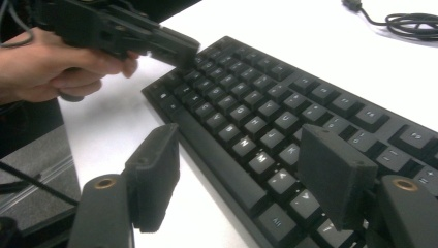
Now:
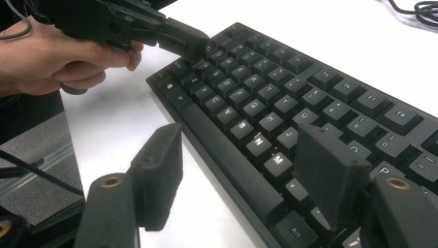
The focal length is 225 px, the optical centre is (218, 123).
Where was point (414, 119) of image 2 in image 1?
[382, 118]
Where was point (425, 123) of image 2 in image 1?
[391, 121]
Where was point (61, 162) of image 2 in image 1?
[58, 177]
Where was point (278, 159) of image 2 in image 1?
[261, 158]
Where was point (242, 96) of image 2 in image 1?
[229, 103]
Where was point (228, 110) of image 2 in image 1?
[217, 115]
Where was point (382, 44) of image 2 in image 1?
[358, 53]
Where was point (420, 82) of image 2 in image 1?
[391, 85]
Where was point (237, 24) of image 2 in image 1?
[225, 37]
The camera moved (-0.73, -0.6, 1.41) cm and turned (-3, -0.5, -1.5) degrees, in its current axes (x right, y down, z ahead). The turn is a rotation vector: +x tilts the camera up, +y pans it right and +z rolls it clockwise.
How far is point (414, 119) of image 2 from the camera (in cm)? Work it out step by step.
Same point in image 1: (382, 118)
Lens distortion: small
With the camera's turn undone = (382, 118) rotated by (3, 0.5, 1.5) degrees = (386, 110)
Disparity in x = 386 − 414 = -28 px
Pixels from centre = 386 − 218 = 168 px
Depth = (focal length × move right − pixels from centre × move ahead) ÷ disparity = (225 × (-0.73) − 168 × 1.41) ÷ (-28) = (-164.25 − 236.88) ÷ (-28) = -401.13 ÷ (-28) = 14.3 cm
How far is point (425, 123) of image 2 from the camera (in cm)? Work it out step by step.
Same point in image 1: (391, 121)
Lens distortion: small
With the camera's turn undone = (391, 121) rotated by (3, 0.5, 1.5) degrees = (395, 114)
Disparity in x = 395 − 425 = -30 px
Pixels from centre = 395 − 218 = 177 px
Depth = (focal length × move right − pixels from centre × move ahead) ÷ disparity = (225 × (-0.73) − 177 × 1.41) ÷ (-30) = (-164.25 − 249.57) ÷ (-30) = -413.82 ÷ (-30) = 13.8 cm
